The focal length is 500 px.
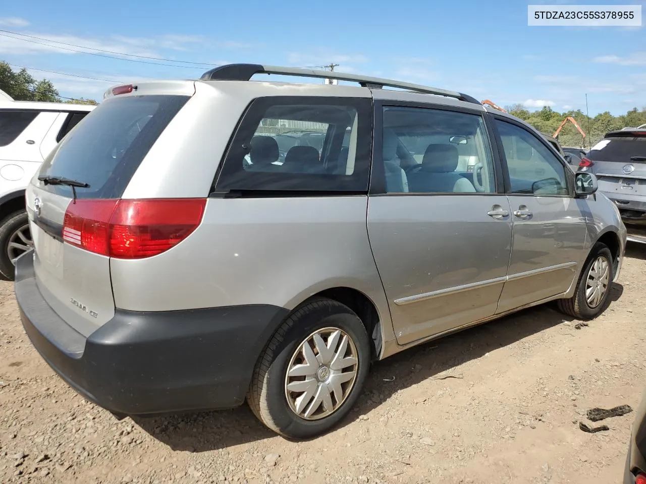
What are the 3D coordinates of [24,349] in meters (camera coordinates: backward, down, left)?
(-3.52, 0.75, 2.10)

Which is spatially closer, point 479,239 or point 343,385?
point 343,385

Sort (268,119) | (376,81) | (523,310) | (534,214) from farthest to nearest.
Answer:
(523,310) > (534,214) > (376,81) > (268,119)

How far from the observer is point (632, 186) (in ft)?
23.2

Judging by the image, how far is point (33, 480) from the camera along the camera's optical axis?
2268 millimetres

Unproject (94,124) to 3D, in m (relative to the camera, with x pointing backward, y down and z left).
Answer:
(-2.65, -0.62, 1.21)

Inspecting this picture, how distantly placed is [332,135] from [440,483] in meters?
1.82

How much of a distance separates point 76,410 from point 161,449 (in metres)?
0.64

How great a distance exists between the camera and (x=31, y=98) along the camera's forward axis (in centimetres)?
4591

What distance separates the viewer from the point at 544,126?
3362 centimetres

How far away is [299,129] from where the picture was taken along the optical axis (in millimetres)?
2604

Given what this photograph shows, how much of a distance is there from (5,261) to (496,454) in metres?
4.55

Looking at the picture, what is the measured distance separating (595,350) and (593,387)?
28.3 inches

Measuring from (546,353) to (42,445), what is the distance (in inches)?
136

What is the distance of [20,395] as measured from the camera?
2.93 meters

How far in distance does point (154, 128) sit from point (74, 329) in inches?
37.4

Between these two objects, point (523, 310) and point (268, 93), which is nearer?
point (268, 93)

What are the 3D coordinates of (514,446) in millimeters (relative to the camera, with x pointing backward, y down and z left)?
(-2703, 1107, -1031)

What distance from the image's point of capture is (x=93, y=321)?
2.11 meters

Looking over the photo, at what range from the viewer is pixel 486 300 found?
3445 mm

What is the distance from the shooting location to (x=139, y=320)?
201 cm

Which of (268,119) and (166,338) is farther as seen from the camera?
(268,119)

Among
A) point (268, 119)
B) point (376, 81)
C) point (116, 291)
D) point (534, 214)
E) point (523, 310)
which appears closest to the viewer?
point (116, 291)
